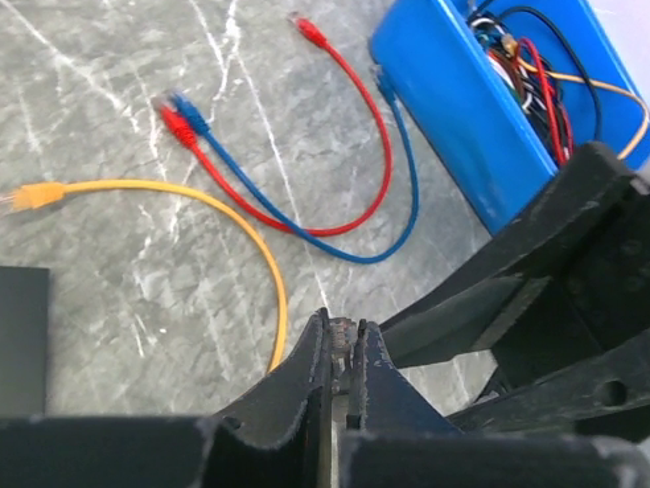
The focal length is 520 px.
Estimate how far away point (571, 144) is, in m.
0.722
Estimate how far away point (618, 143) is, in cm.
71.9
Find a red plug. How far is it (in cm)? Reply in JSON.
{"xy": [309, 31], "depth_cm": 51.6}
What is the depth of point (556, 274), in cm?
19.6
